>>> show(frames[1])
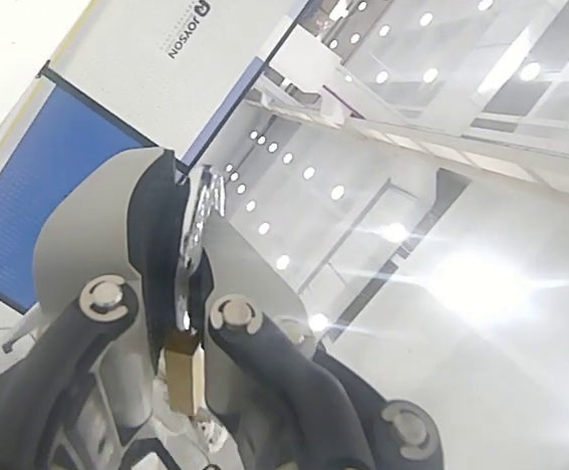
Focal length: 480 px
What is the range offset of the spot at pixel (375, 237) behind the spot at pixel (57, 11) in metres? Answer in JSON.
{"result_m": 5.87}
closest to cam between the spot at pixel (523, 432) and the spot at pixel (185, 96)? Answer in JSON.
{"result": "spot at pixel (185, 96)"}
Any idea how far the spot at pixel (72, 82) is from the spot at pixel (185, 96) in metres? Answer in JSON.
{"result_m": 0.75}
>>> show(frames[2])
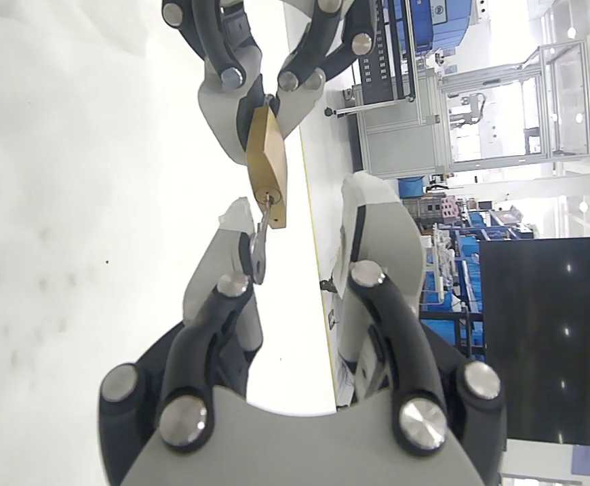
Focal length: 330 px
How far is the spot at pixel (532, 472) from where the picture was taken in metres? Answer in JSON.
{"result_m": 2.75}
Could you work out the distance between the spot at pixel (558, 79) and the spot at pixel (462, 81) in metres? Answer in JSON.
{"result_m": 0.92}
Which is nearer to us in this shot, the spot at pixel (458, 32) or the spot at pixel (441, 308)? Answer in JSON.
{"result": "spot at pixel (441, 308)"}
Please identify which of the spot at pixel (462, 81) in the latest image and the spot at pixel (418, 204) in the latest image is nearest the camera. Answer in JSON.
{"result": "spot at pixel (462, 81) in the latest image"}
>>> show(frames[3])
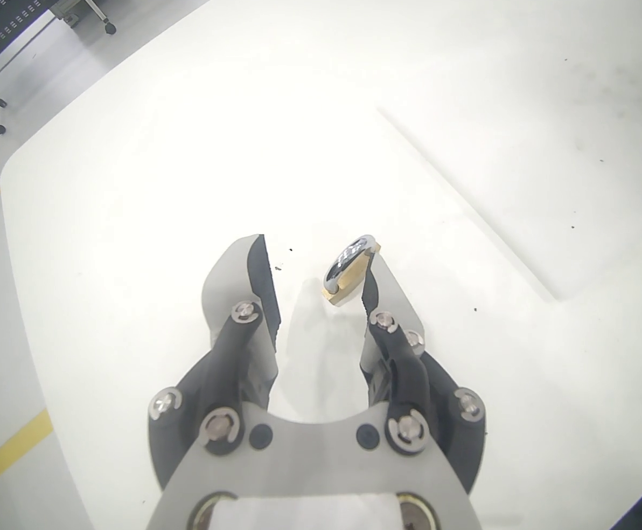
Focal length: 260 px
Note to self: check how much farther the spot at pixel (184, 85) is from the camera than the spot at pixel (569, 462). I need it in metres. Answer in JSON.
{"result_m": 0.13}
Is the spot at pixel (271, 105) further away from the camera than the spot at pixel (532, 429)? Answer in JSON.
{"result": true}
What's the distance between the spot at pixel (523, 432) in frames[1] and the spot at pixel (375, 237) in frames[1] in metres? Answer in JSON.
{"result_m": 2.59}
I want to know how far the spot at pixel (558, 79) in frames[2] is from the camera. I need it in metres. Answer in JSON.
{"result_m": 2.69}
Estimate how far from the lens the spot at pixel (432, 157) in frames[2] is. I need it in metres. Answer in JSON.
{"result_m": 2.89}
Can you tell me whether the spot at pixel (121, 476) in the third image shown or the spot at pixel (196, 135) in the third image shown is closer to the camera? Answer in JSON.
{"result": "spot at pixel (121, 476) in the third image shown"}
